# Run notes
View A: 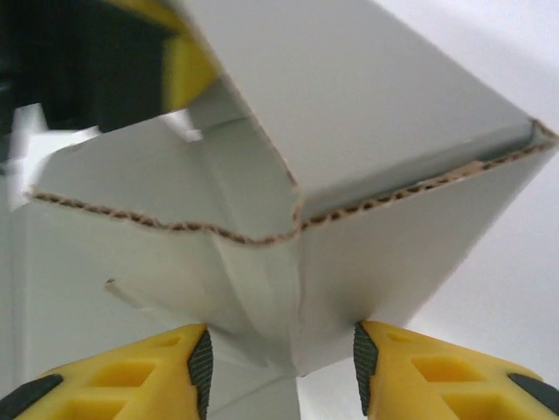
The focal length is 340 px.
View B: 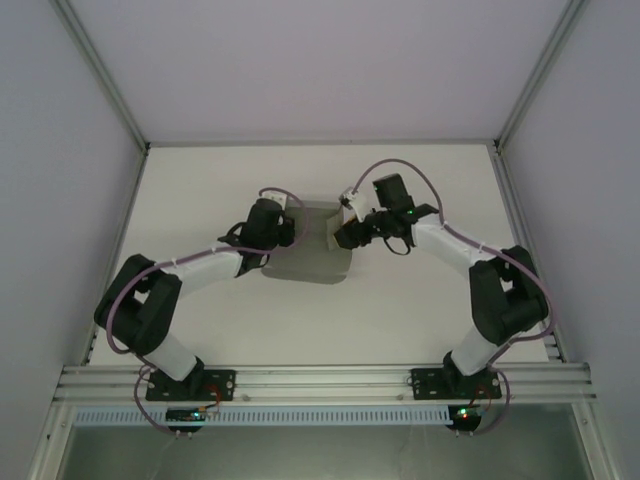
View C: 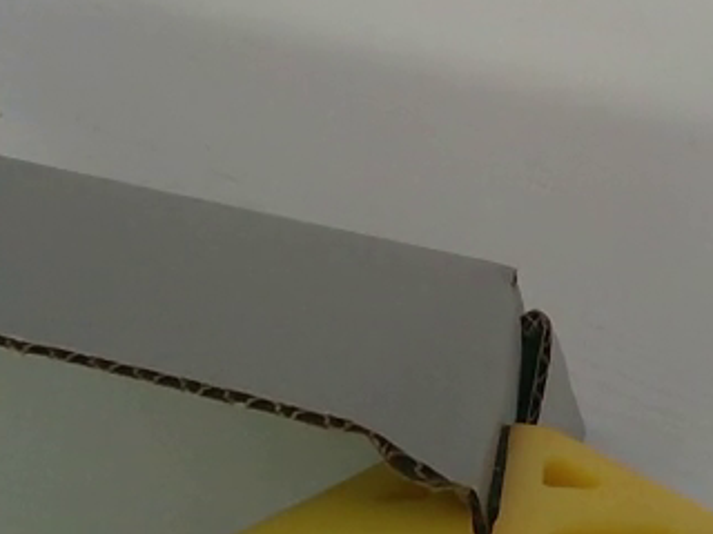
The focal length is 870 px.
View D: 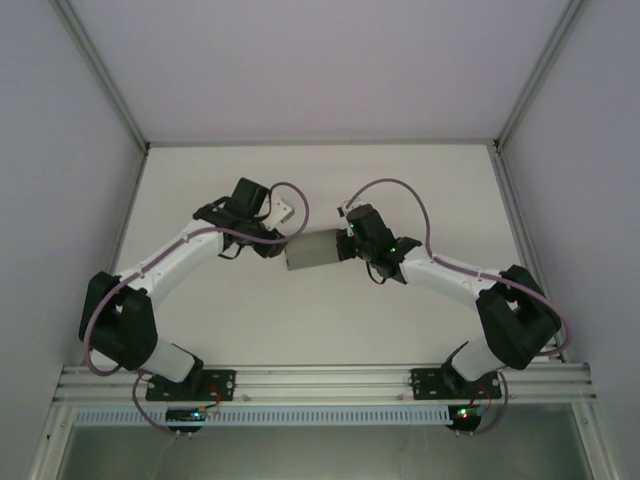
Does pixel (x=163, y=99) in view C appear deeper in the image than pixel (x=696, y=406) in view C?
Yes
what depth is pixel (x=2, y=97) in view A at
~10.6 centimeters
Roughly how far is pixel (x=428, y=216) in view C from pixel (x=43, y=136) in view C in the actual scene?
~11.7 centimeters
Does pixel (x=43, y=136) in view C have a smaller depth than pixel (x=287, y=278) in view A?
No
